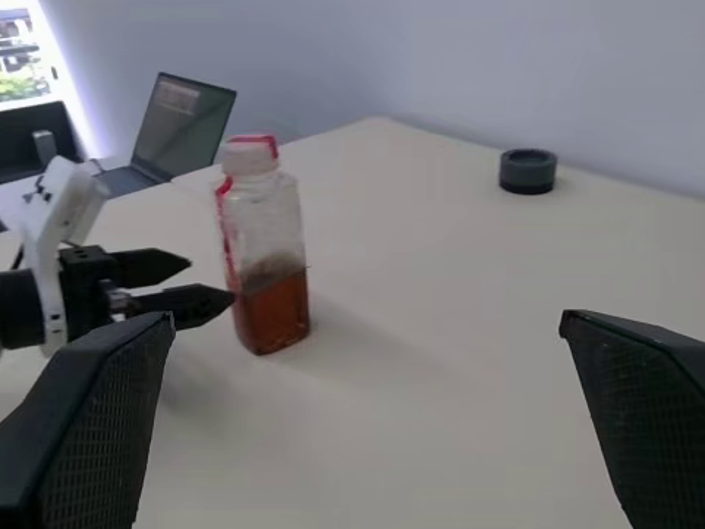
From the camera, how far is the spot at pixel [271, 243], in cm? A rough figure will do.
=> That's 37 cm.
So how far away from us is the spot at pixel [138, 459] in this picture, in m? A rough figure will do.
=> 0.08 m from the camera.
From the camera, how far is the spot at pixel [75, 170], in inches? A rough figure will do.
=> 13 in, roughly.
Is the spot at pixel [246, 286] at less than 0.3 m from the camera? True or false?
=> False
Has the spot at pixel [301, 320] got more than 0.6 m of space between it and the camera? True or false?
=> False
